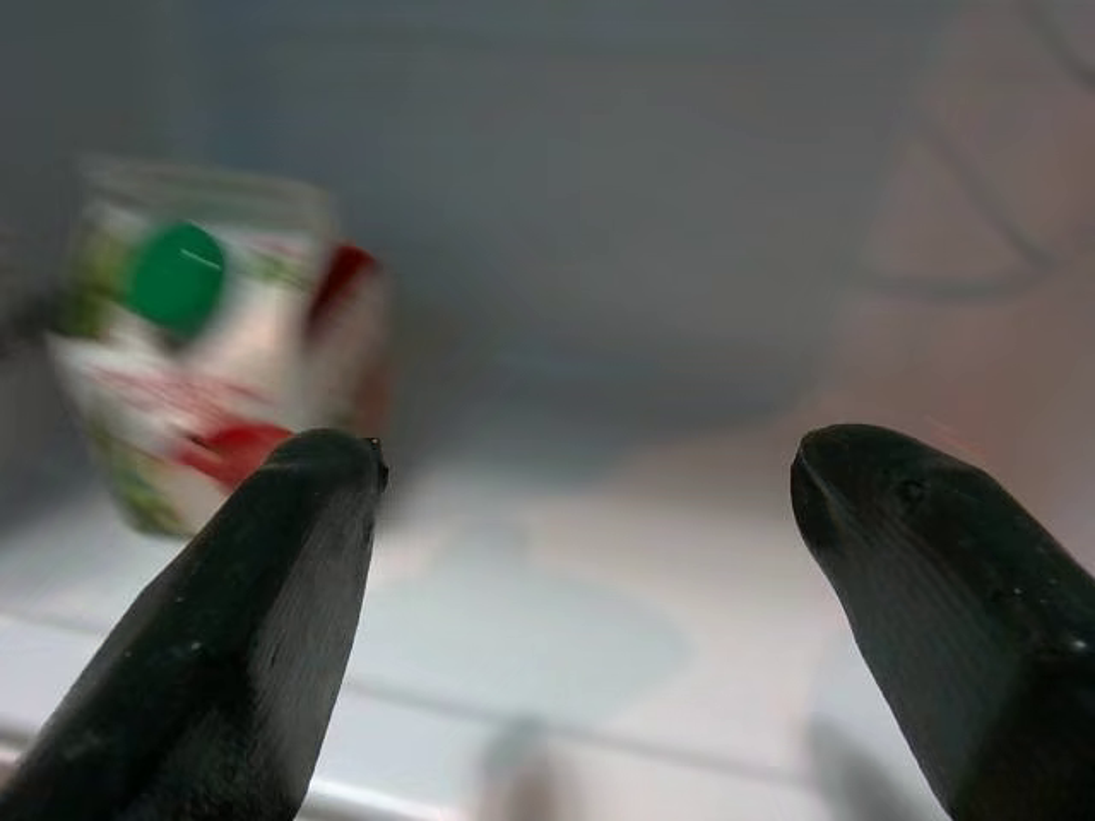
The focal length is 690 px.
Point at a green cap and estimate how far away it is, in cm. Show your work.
Pixel: (177, 274)
Endpoints: (154, 322), (203, 230)
Size in the image = sqrt((203 - 154)^2 + (322 - 230)^2) = 104 px
Actual size ≈ 2.6 cm
Depth = focal length * actual size / size in the image = 690 * 2.6 / 104 = 17.2 cm
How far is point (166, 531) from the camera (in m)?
0.193
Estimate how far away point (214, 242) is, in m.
0.177
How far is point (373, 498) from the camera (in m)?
0.094
